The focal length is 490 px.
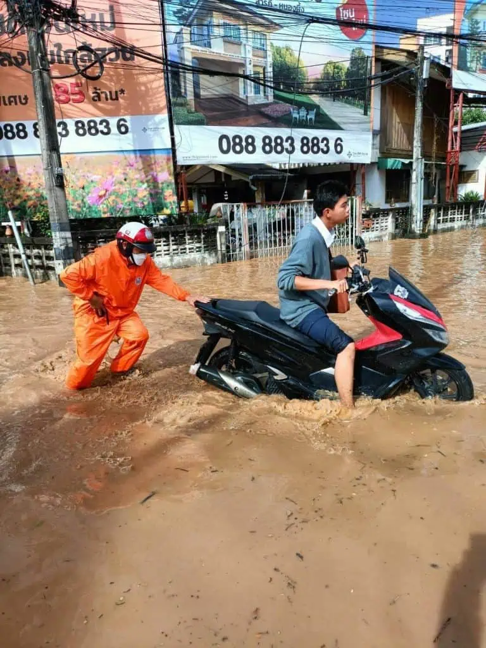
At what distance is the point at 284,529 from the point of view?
222cm

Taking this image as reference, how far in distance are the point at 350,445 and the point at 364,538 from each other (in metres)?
0.81

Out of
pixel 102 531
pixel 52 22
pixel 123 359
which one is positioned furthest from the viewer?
pixel 52 22

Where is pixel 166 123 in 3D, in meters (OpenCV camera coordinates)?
(-1.96, -5.10, 12.38)

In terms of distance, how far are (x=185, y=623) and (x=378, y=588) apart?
739 millimetres

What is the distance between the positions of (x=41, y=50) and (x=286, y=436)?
28.5 ft

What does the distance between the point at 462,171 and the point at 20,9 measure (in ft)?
70.5

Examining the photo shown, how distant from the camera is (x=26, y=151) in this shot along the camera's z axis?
39.1 feet

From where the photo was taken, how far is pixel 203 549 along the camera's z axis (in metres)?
2.12

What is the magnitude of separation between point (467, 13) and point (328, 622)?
77.3 feet

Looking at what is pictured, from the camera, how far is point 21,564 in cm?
207

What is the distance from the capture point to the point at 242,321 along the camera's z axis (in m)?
3.42

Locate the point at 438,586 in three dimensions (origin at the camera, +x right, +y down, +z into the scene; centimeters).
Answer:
(75, 101, 187)

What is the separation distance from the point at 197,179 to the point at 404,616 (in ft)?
55.2

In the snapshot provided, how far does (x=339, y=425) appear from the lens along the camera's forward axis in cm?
315

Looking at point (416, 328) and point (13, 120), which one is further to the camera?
point (13, 120)

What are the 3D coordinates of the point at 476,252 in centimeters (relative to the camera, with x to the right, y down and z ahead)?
(571, -174, 1190)

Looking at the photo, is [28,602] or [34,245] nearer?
[28,602]

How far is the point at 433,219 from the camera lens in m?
17.7

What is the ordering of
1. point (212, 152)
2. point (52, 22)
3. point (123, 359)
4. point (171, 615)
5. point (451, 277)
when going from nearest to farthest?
1. point (171, 615)
2. point (123, 359)
3. point (451, 277)
4. point (52, 22)
5. point (212, 152)

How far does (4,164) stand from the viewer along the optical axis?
11.9 m

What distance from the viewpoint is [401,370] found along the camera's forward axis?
3150 millimetres

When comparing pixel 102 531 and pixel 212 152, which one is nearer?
pixel 102 531
